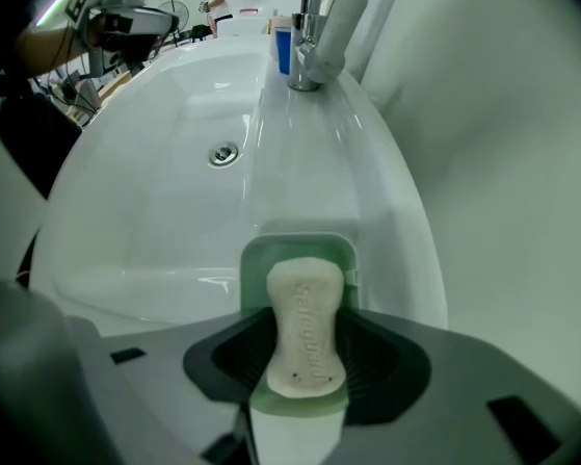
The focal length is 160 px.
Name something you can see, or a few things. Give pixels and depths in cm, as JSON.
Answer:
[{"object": "green soap dish", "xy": [297, 249], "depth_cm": 12.6}]

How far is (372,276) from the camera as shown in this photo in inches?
4.47

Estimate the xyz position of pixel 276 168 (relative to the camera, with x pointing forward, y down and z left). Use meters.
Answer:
(0.163, -0.070, 0.015)

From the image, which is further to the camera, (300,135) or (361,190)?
(300,135)

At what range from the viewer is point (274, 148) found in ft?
0.57

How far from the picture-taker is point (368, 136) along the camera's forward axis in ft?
0.43

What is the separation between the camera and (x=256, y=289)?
12.5cm

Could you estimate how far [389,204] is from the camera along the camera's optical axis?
110mm

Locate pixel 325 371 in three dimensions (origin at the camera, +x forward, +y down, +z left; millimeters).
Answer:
(84, 95, -22)

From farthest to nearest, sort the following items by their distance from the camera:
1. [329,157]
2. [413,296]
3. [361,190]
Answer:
[329,157] → [361,190] → [413,296]

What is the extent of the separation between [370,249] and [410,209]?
45mm

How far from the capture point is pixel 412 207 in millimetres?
104

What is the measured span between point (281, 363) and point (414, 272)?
0.11 m

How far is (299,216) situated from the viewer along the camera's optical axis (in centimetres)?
13.9

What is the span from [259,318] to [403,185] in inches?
5.87

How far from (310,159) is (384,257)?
12.4 cm

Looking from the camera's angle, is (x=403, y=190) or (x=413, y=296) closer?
(x=413, y=296)

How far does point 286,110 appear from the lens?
0.19m
